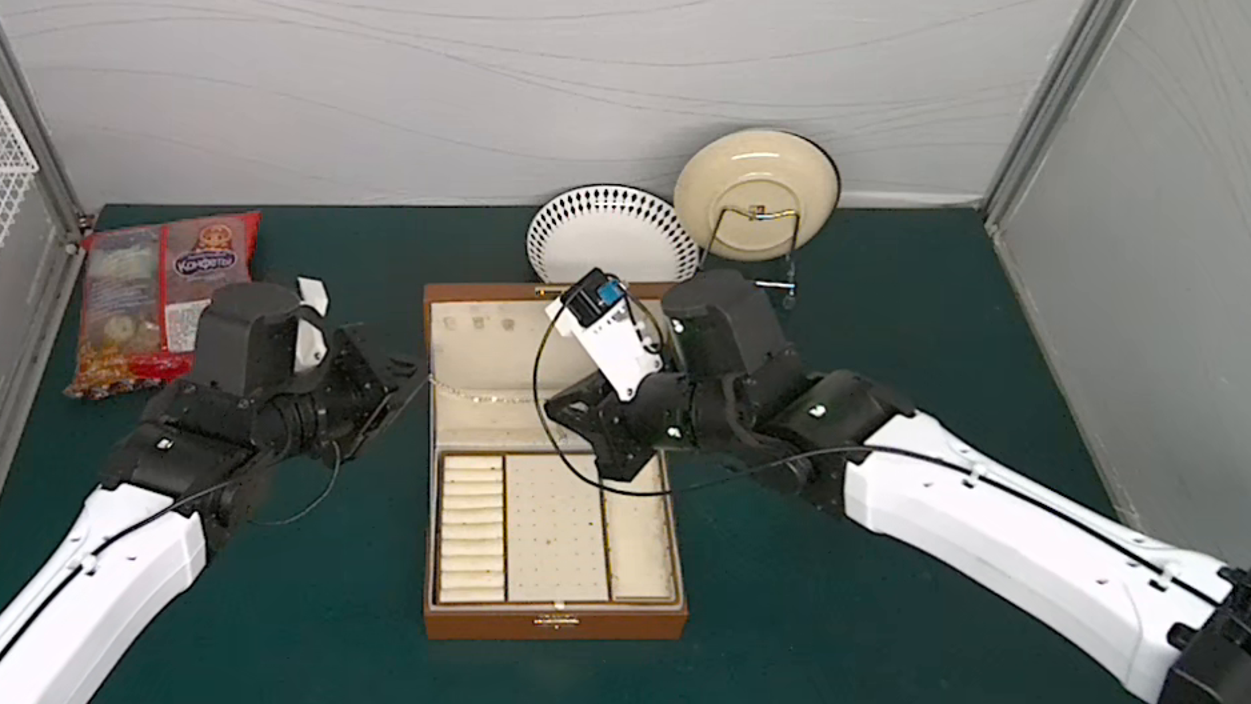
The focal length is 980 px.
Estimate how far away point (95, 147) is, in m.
1.179
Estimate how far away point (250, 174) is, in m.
1.226
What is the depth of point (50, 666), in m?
0.462
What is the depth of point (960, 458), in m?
0.547
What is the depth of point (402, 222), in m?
1.174
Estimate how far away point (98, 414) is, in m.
1.042
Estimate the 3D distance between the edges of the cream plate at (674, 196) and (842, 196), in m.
0.181
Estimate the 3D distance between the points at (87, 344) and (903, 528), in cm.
85.1
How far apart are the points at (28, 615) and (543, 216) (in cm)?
80.5
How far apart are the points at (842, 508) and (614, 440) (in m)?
0.172
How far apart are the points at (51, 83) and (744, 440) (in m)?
0.891
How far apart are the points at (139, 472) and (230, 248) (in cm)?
59.1
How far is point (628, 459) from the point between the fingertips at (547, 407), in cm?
10.7
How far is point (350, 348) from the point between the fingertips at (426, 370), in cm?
10.8
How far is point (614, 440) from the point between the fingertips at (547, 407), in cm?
10.9
